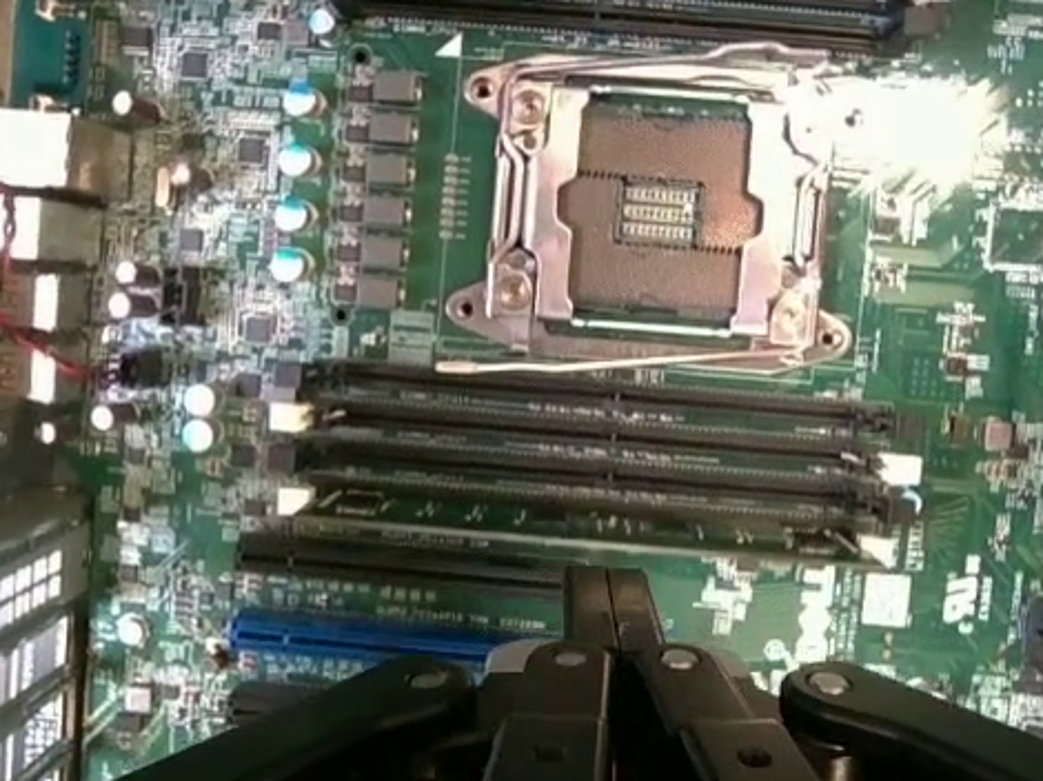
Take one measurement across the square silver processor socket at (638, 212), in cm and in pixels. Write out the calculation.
True span: about 8.3 cm
Opposite edges: (493, 220), (823, 204)
Span in pixels = sqrt((823 - 493)^2 + (220 - 204)^2) = 330 px
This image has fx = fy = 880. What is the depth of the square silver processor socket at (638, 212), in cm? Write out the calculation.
Distance = focal length * true span / span in pixels = 880 * 8.3 / 330 = 22.1 cm
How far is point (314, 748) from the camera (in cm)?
8.8
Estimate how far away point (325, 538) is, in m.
0.229
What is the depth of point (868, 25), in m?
0.216
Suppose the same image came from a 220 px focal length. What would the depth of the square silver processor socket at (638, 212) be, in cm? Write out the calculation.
Distance = focal length * true span / span in pixels = 220 * 8.3 / 330 = 5.5 cm
